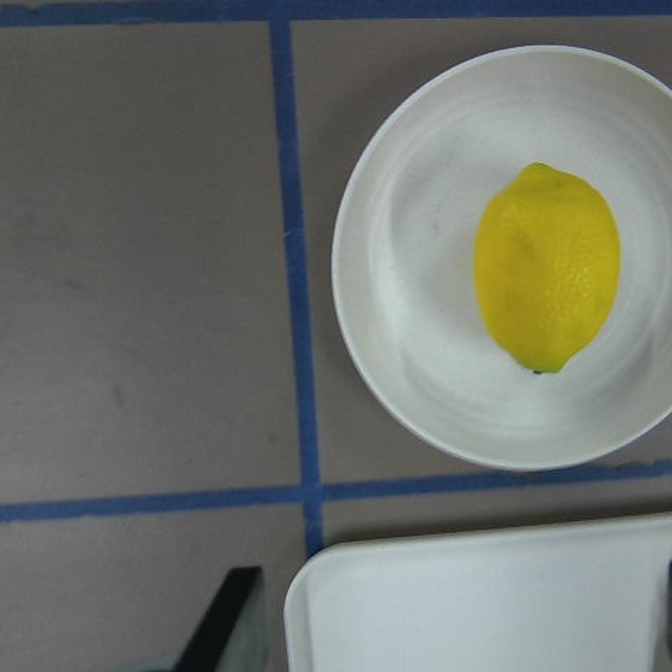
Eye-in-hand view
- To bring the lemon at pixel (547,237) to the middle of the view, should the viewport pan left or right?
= right
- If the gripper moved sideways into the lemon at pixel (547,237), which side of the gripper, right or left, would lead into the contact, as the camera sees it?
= right
